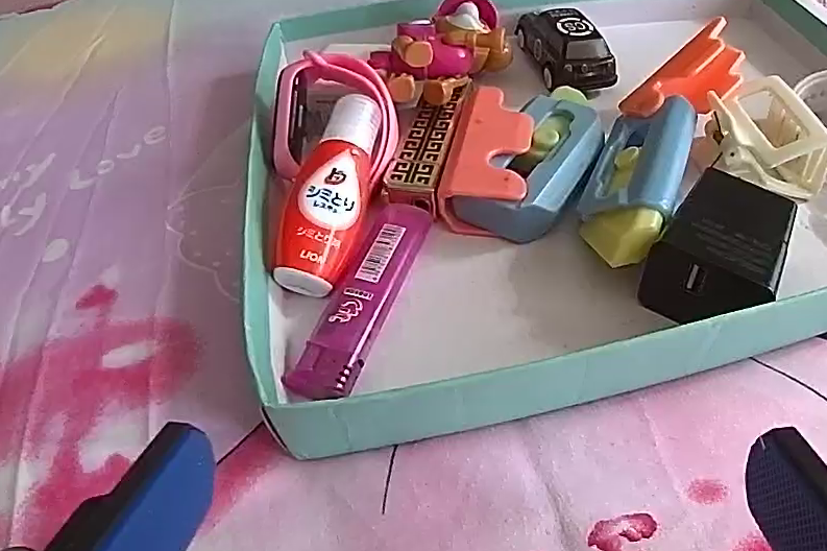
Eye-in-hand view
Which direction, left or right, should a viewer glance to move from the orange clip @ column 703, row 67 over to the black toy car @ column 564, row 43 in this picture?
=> Left.
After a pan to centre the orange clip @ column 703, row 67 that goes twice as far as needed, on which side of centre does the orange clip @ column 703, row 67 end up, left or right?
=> Left.
